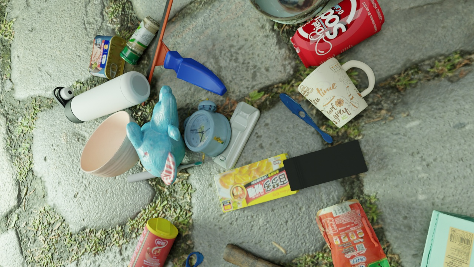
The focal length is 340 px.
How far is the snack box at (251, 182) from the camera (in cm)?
64.3
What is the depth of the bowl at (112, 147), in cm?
72.8
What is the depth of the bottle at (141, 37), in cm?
75.7
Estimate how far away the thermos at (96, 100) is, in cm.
75.3
